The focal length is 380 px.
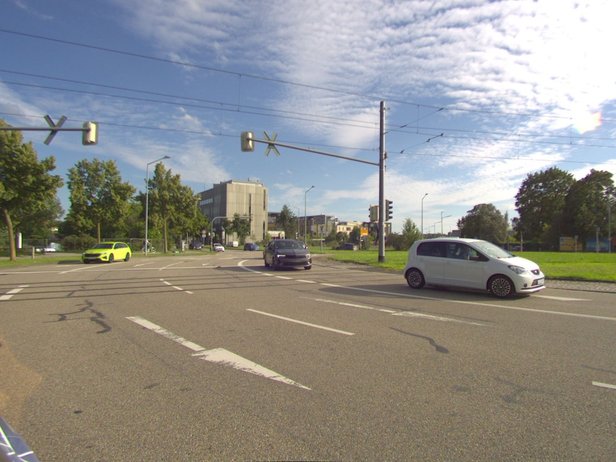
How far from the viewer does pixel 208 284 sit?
1287 cm

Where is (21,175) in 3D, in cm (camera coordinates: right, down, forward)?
(-1866, -349, 2459)

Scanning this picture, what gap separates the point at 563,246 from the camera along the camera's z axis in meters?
76.7

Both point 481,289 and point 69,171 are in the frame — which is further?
point 69,171

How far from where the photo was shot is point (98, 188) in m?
34.2

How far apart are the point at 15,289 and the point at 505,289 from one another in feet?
47.4

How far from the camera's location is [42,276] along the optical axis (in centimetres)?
1668

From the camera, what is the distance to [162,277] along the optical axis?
52.2 ft

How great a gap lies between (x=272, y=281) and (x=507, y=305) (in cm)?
777

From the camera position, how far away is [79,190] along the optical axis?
34.7 m

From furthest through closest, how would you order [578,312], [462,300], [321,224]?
1. [321,224]
2. [462,300]
3. [578,312]

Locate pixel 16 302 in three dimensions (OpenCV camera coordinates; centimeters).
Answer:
(-728, 172, 943)

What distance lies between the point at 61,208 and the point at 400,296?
40472 mm

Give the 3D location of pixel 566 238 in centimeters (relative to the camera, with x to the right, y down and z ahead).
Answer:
(5070, 147, 7665)

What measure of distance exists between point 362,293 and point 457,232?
231ft

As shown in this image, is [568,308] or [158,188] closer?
[568,308]

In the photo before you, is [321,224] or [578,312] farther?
[321,224]

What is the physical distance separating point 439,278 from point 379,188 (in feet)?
35.4

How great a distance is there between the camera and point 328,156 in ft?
64.7

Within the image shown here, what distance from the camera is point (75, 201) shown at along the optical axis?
3316 centimetres

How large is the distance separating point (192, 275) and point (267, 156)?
21.2 feet

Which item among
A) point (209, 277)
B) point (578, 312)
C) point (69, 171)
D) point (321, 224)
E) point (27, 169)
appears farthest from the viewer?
point (321, 224)

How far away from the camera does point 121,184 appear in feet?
118
